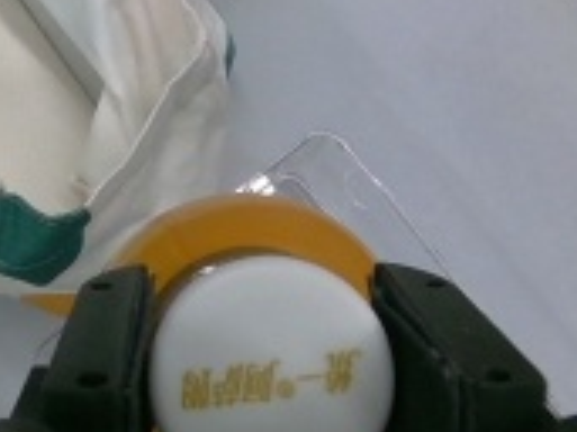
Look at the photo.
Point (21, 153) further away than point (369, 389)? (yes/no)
yes
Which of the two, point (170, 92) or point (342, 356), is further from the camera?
point (170, 92)
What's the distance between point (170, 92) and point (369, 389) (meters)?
approximately 0.187 metres
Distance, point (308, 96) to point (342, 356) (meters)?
approximately 0.311 metres
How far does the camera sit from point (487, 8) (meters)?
approximately 0.410 metres
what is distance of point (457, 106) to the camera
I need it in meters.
approximately 0.401 metres
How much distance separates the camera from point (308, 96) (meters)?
approximately 0.390 metres
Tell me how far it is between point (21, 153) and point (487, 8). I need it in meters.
approximately 0.254 metres
